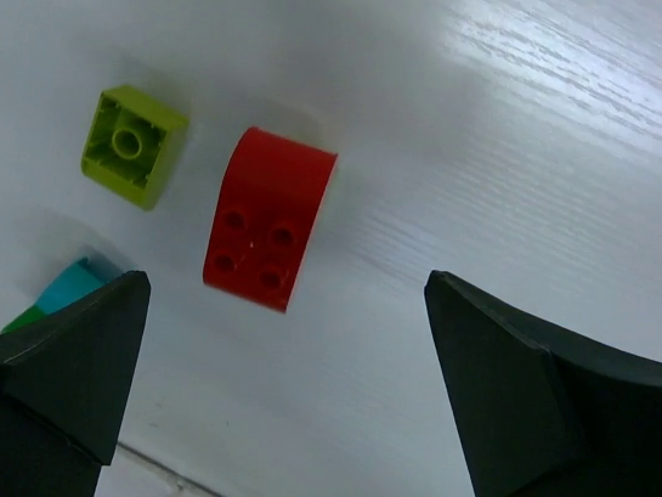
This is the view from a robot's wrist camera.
1. Is the yellow-green brick located at 136,133's pixel column index in the image lower than the red lego located at 277,178's?
(a) no
(b) yes
b
2. To make the red lego located at 277,178 bump the yellow-green brick located at 136,133 by a sideways shove, should the shove go leftward or rightward, as the camera sees it?
(a) leftward
(b) rightward
a
